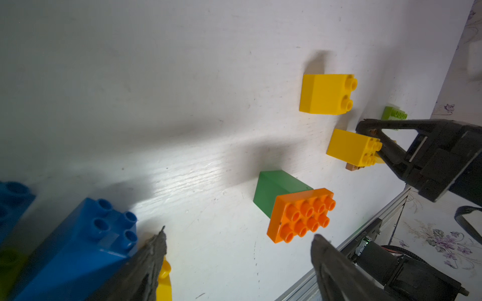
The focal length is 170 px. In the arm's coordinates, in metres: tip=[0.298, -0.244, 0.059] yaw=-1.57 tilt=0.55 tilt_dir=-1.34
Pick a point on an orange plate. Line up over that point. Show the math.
Orange plate: pixel (300, 216)
Spot straight below the gripper: (205, 195)
Offset right in the picture ≈ 0.051 m
Offset up in the picture ≈ -0.004 m
Picture right, in the arm's axes = (cos(yaw), sin(yaw)) = (cos(-1.57), sin(-1.57)) = (0.001, -1.000)
Picture up, in the arm's axes = (-sin(yaw), cos(yaw)) = (1.000, 0.001)
Move = offset right × picture right + offset up × picture up = 0.051 × (0.001, -1.000) + (-0.004) × (1.000, 0.001) = (-0.004, -0.051) m
New position = tip + move = (0.298, -0.244) + (-0.004, -0.051) = (0.294, -0.295) m
Length of the move = √((-0.004)² + (-0.051)²) = 0.051 m
Lined up already (within 0.02 m)? 0.051 ≥ 0.02, so no
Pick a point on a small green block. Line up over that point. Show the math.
Small green block: pixel (274, 190)
Spot straight below the gripper: (205, 195)
Offset right in the picture ≈ 0.054 m
Offset up in the picture ≈ -0.003 m
Picture right, in the arm's axes = (cos(yaw), sin(yaw)) = (cos(-1.57), sin(-1.57)) = (0.001, -1.000)
Picture up, in the arm's axes = (-sin(yaw), cos(yaw)) = (1.000, 0.001)
Move = offset right × picture right + offset up × picture up = 0.054 × (0.001, -1.000) + (-0.003) × (1.000, 0.001) = (-0.003, -0.054) m
New position = tip + move = (0.298, -0.244) + (-0.003, -0.054) = (0.295, -0.298) m
Length of the move = √((-0.003)² + (-0.054)²) = 0.054 m
Lined up already (within 0.02 m)? 0.054 ≥ 0.02, so no
